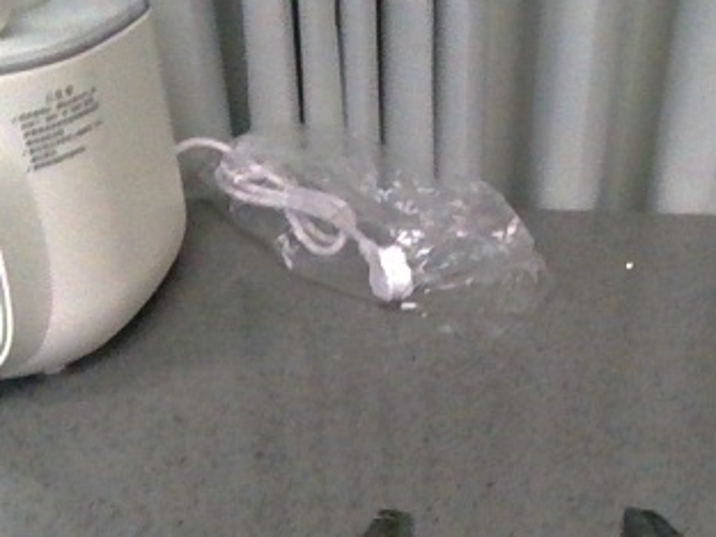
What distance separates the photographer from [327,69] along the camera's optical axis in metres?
0.62

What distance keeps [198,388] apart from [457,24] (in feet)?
0.96

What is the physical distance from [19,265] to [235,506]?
14.5 centimetres

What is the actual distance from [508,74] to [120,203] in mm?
297

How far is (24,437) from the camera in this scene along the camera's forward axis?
444mm

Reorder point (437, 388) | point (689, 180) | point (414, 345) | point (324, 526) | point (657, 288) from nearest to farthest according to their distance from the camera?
point (324, 526) < point (437, 388) < point (414, 345) < point (657, 288) < point (689, 180)

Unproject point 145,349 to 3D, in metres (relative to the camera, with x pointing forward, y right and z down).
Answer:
(0.510, -0.116, 0.045)

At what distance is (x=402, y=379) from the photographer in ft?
1.57

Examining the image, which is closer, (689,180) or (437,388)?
(437,388)

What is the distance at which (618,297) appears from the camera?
0.55 meters

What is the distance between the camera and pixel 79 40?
0.43 metres

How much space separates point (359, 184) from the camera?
23.17 inches

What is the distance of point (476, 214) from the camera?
55.4 centimetres

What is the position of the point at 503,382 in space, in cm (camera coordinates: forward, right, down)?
(47.4, 7.7, 6.0)

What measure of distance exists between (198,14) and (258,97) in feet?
0.22

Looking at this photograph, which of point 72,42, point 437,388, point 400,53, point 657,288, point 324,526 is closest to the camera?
point 324,526

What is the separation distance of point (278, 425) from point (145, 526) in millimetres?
86

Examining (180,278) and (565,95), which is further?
(565,95)

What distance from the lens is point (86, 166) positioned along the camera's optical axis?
1.442 feet

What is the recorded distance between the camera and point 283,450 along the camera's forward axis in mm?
428

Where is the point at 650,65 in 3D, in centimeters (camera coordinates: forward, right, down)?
(63.2, 20.4, -14.1)

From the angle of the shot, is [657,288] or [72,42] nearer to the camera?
[72,42]
